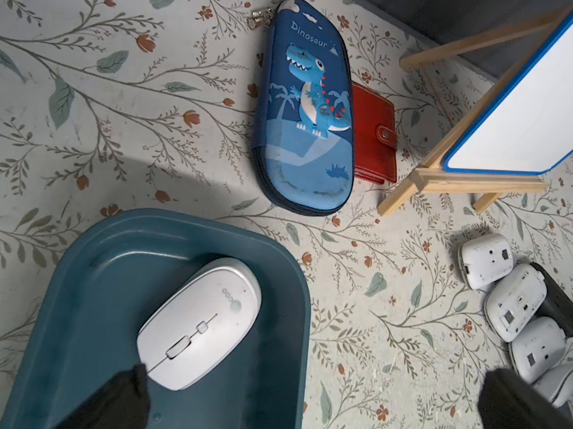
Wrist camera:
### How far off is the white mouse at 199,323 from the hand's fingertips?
The gap is 0.180 m.

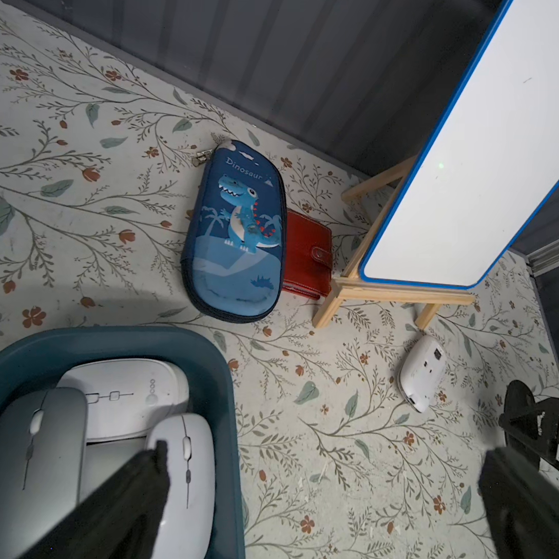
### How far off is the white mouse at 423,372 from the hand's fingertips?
The gap is 0.387 m.

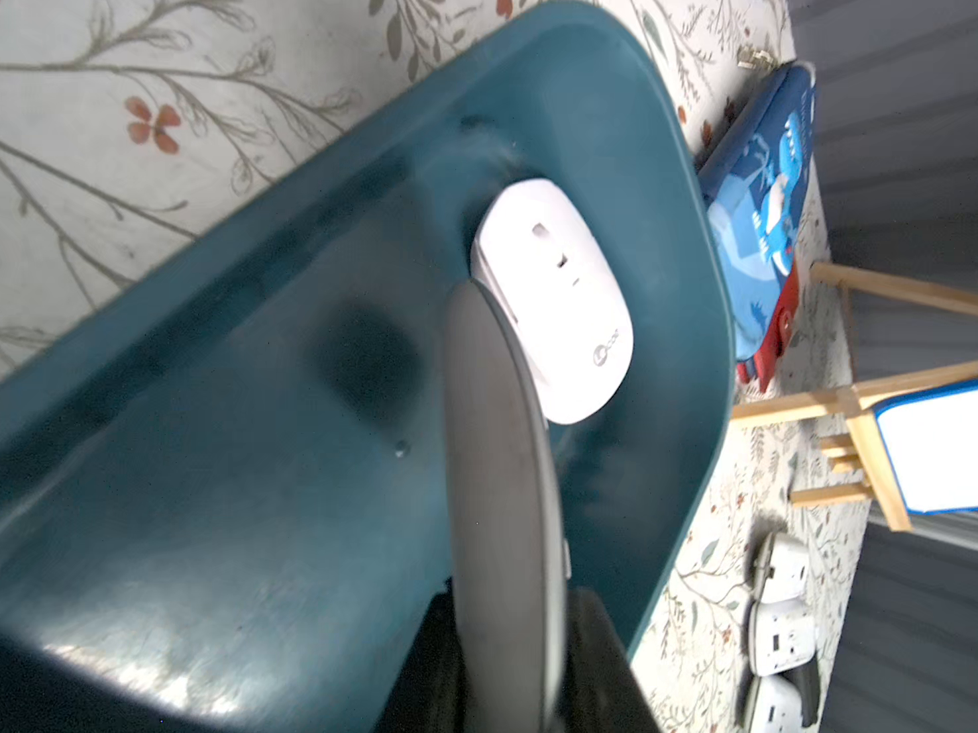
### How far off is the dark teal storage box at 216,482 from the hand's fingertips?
The gap is 0.086 m.

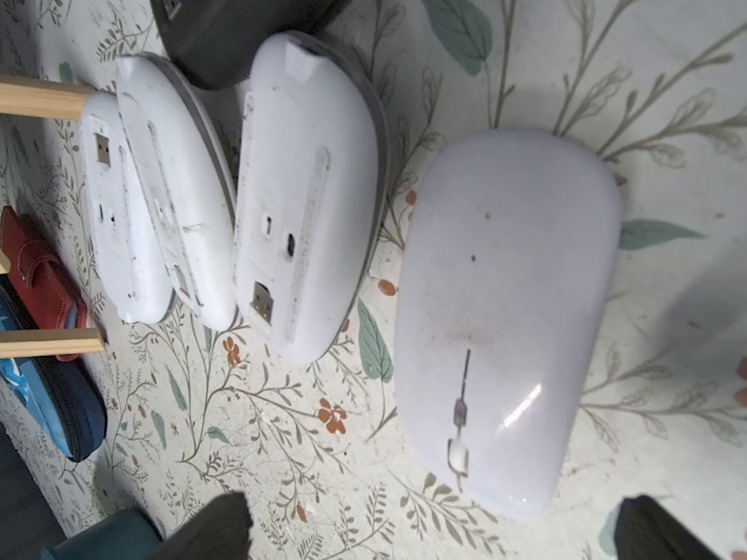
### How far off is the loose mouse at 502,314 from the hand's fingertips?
The gap is 0.047 m.

